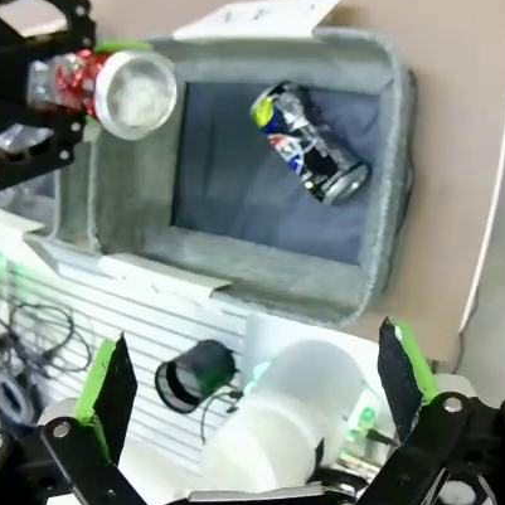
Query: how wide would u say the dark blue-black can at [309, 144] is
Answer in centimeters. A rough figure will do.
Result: Something like 5 cm.
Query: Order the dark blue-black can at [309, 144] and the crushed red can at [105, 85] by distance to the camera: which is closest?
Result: Looks like the crushed red can.
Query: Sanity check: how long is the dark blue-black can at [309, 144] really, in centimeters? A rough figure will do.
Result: About 12 cm.
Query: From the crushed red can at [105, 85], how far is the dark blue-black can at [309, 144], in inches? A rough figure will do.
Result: approx 8 in
